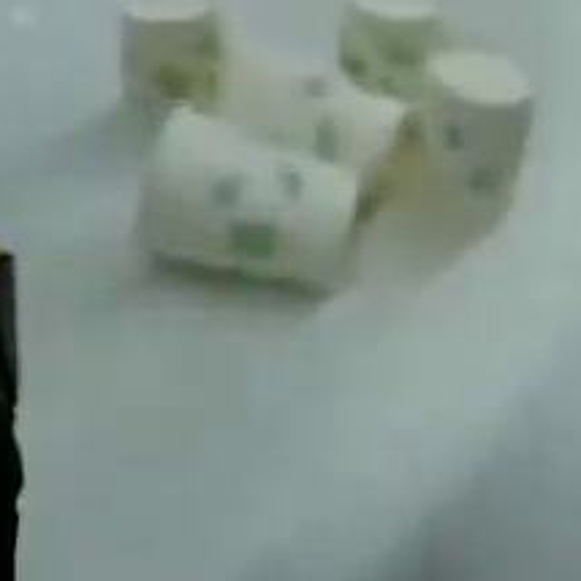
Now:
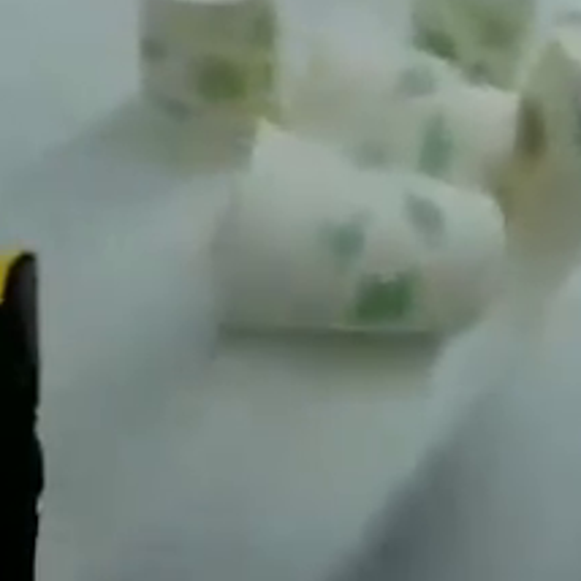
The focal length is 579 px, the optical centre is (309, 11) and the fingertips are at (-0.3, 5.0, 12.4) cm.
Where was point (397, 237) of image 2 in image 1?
[266, 195]
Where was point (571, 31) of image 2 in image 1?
[462, 53]
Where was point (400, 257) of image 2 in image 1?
[265, 209]
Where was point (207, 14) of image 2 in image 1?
[162, 31]
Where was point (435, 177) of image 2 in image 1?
[321, 160]
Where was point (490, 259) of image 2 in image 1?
[342, 220]
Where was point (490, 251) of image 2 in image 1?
[338, 211]
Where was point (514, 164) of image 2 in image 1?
[395, 156]
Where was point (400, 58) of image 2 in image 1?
[313, 70]
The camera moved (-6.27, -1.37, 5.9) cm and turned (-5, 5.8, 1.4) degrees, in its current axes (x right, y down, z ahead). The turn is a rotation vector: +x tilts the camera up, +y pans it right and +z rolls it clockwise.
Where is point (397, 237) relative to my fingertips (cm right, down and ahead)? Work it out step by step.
In image 1: (266, 195)
Lens distortion: noticeable, but triangulation still works here
With the camera's turn undone = (266, 195) rotated by (5, -5.8, -1.4) degrees = (212, 144)
Shift in x = 212 - 397 = -185 px
Pixels from centre = 212 - 309 = -97 px
Depth = (focal length * move right - pixels from centre * move ahead) / shift = (579 * (-6.27) - (-97) * 5.9) / (-185) = (-3630.33 - (-572.3)) / (-185) = -3058.03 / (-185) = 16.5 cm
Right of the camera ≈ 2.7 cm
Down from the camera ≈ 6.9 cm
Offset = (right, down, depth) - fingertips = (2.7, 6.9, 16.5) - (-0.3, 5.0, 12.4) = (3.0, 1.9, 4.1) cm
Would the fingertips close on that exact spot? no
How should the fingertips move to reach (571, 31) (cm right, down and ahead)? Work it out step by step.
In image 1: (462, 53)
Lens distortion: too large to triangulate
Depth by eye ≈ 20.9 cm
Right of the camera ≈ 10.2 cm
Down from the camera ≈ 0.8 cm
Offset = (right, down, depth) - fingertips = (10.2, 0.8, 20.9) - (-0.3, 5.0, 12.4) = (10.5, -4.2, 8.5) cm
Would the fingertips close on that exact spot? no
